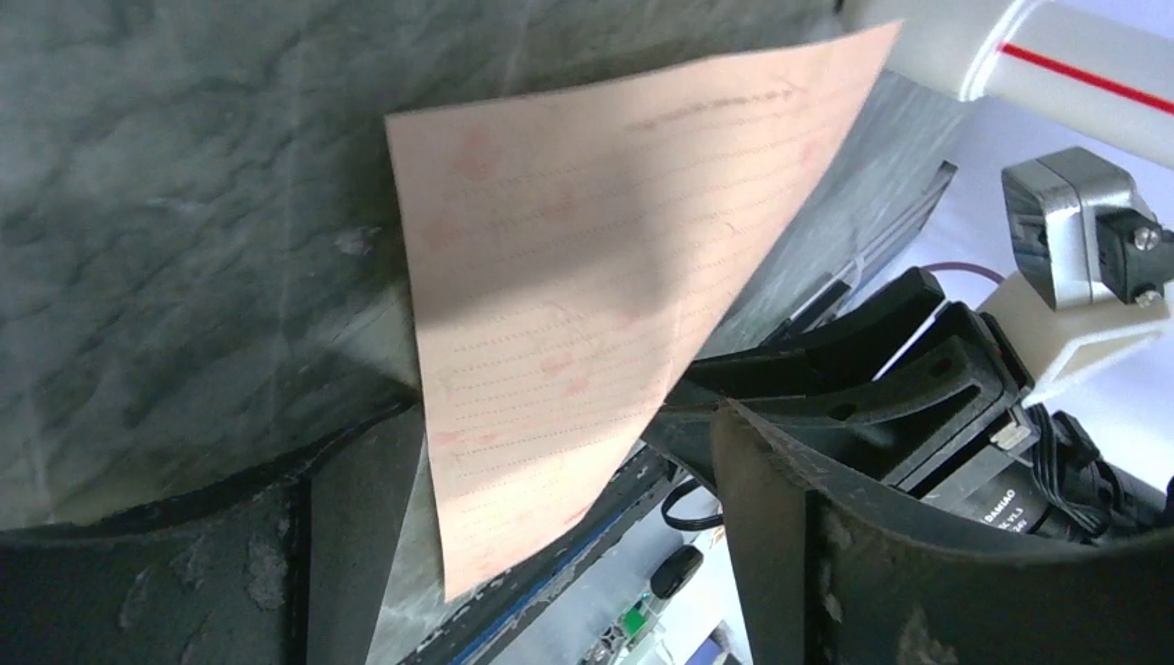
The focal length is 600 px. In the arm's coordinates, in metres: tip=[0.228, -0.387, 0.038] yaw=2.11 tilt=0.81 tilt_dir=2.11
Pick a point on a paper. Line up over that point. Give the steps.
Paper: at (601, 200)
Where the gripper would land: (507, 361)
Offset right in the image ≈ 0.030 m
Offset up in the image ≈ 0.038 m
Image right, in the arm's axes = (cos(yaw), sin(yaw)) = (cos(2.11), sin(2.11)) = (-0.513, 0.858)
Image up, in the arm's axes = (-sin(yaw), cos(yaw)) = (-0.858, -0.513)
Move = offset right · image right + offset up · image up = 0.030 · (-0.513, 0.858) + 0.038 · (-0.858, -0.513) = (-0.048, 0.006) m
Target = tip + move = (0.228, -0.387) + (-0.048, 0.006) = (0.180, -0.381) m
Distance to move = √((-0.048)² + 0.006²) = 0.048 m
Lined up to begin with (within 0.02 m)? 0.048 ≥ 0.02, so no
